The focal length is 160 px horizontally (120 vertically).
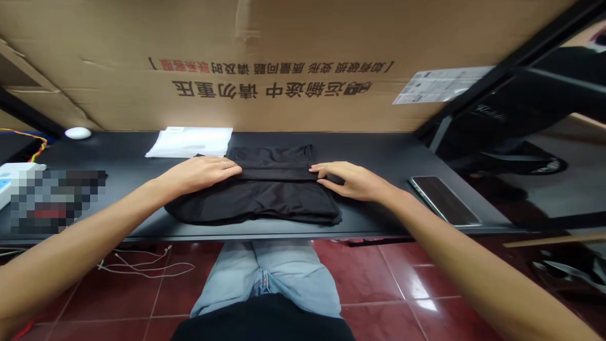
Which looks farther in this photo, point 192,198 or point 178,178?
point 192,198

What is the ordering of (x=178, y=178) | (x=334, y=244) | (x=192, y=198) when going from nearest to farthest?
1. (x=178, y=178)
2. (x=192, y=198)
3. (x=334, y=244)

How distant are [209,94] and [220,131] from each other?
0.13 m

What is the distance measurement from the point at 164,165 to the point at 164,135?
133mm

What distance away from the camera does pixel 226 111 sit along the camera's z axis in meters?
0.44

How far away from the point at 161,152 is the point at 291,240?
43.5cm

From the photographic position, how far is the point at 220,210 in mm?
279

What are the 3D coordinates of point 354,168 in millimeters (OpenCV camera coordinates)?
(93, -5, 349)

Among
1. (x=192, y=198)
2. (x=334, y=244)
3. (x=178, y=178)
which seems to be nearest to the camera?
(x=178, y=178)

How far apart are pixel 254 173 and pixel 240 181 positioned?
41 mm

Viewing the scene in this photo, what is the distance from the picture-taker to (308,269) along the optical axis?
0.38 m

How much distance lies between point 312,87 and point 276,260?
534 millimetres

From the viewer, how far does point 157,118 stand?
1.291 ft

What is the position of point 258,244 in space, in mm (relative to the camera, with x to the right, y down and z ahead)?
(-115, 251, 411)

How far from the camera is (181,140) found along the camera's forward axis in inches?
14.79

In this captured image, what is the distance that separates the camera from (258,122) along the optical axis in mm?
485

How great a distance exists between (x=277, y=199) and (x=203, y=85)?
0.37 metres

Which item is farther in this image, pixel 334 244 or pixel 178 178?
pixel 334 244

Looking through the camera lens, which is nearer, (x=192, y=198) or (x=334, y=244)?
(x=192, y=198)

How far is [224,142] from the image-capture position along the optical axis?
0.41 meters

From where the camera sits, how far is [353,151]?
0.66m

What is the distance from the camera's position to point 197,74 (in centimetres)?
29.0

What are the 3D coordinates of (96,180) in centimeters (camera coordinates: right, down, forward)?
(-49.1, 3.4, 28.5)
